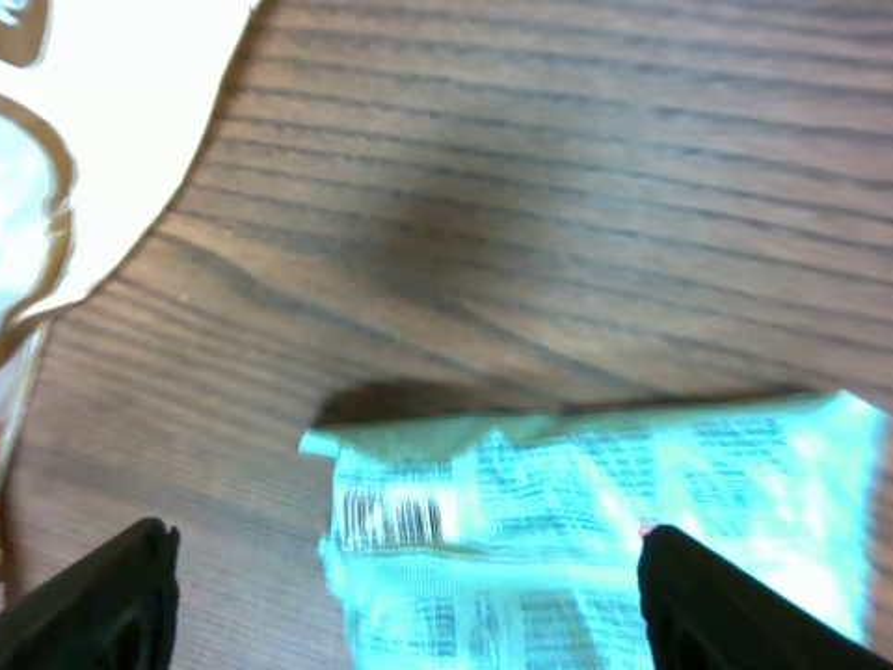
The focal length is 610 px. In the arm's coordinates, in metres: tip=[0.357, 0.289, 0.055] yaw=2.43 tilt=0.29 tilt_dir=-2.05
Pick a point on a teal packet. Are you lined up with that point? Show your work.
Teal packet: at (497, 509)
Going straight down, the gripper lands at: (437, 463)
Gap right in the image ≈ 0.013 m
Gap up in the image ≈ -0.010 m
Image right, in the arm's axes = (cos(yaw), sin(yaw)) = (cos(2.43), sin(2.43)) = (-0.757, 0.653)
Image up, in the arm's axes = (-sin(yaw), cos(yaw)) = (-0.653, -0.757)
Move = gap right × image right + gap up × image up = 0.013 × (-0.757, 0.653) + (-0.010) × (-0.653, -0.757) = (-0.003, 0.016) m
New position = tip + move = (0.357, 0.289) + (-0.003, 0.016) = (0.354, 0.305) m
Distance to move = √((-0.003)² + 0.016²) = 0.016 m
Lined up (within 0.02 m)? 0.016 < 0.02, so yes
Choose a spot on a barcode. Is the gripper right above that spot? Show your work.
Barcode: at (386, 520)
Going straight down, the gripper lands at: (437, 463)
Gap right in the image ≈ -0.012 m
Gap up in the image ≈ -0.013 m
Image right, in the arm's axes = (cos(yaw), sin(yaw)) = (cos(2.43), sin(2.43)) = (-0.757, 0.653)
Image up, in the arm's axes = (-sin(yaw), cos(yaw)) = (-0.653, -0.757)
Move = gap right × image right + gap up × image up = -0.012 × (-0.757, 0.653) + (-0.013) × (-0.653, -0.757) = (0.018, 0.002) m
New position = tip + move = (0.357, 0.289) + (0.018, 0.002) = (0.375, 0.291) m
Distance to move = √(0.018² + 0.002²) = 0.018 m
Lined up (within 0.02 m)? 0.018 < 0.02, so yes
